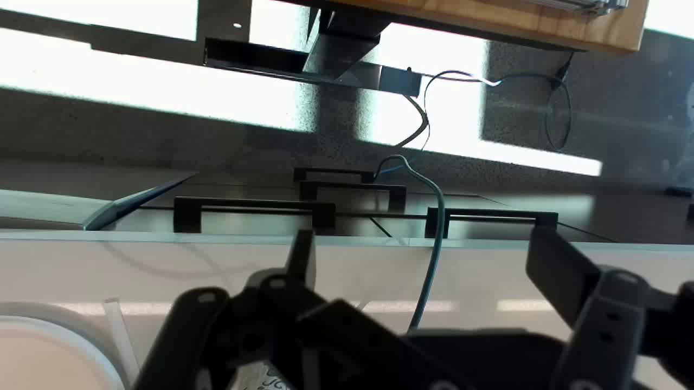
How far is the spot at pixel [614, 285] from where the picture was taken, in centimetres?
Roughly 11.3 cm from the viewpoint.

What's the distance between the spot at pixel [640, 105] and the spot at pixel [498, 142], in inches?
I get 22.2 in.

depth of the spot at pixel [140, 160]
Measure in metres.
Estimated at 1.188 m.

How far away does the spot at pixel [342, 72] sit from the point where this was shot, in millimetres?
Maybe 973 mm.

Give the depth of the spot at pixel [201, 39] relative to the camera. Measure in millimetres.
I'd estimate 1161 mm.

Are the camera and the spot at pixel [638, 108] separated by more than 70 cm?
yes

